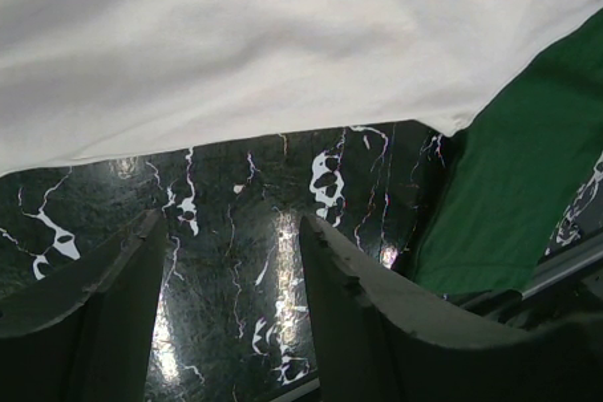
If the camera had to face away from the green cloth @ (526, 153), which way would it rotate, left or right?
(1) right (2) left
2

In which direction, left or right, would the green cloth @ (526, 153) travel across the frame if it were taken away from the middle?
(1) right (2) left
1

